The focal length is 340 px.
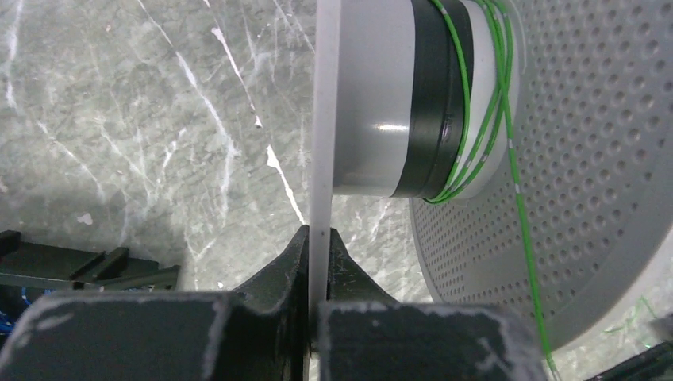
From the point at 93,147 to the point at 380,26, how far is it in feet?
0.97

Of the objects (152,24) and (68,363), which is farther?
(152,24)

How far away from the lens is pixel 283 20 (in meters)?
0.31

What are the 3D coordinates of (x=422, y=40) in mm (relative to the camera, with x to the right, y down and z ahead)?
(30, -53, 119)

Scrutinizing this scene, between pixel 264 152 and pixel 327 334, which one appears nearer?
pixel 327 334

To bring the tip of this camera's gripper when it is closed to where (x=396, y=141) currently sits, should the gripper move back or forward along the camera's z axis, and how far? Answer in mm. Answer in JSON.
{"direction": "back", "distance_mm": 27}

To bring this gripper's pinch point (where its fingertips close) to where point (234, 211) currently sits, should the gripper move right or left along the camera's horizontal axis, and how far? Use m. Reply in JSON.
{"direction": "left", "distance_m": 0.092}

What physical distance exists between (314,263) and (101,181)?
0.31 m

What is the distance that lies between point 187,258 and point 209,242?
0.03m

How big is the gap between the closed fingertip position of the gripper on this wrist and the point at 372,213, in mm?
210

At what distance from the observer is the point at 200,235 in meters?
0.33

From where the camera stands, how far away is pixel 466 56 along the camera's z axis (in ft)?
0.39

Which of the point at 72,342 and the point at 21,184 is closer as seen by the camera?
the point at 72,342

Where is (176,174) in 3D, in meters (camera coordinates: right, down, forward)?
(-0.148, -0.017, 0.317)

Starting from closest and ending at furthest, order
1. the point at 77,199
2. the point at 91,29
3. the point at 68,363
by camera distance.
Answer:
the point at 68,363 → the point at 91,29 → the point at 77,199

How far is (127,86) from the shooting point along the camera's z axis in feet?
0.97

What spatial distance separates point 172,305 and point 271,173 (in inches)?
11.89

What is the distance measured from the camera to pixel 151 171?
313mm

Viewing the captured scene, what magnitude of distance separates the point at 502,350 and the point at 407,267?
354 millimetres

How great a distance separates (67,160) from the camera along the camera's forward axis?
30.0 cm

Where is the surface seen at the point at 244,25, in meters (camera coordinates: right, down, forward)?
(-0.082, -0.149, 0.303)

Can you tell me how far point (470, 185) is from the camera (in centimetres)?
13.1

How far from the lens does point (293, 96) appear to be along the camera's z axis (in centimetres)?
32.1

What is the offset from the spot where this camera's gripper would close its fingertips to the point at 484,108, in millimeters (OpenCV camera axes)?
(58, -47, -29)

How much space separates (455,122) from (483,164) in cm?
1.9

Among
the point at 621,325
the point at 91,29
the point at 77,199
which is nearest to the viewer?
the point at 91,29

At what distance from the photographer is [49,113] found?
291 millimetres
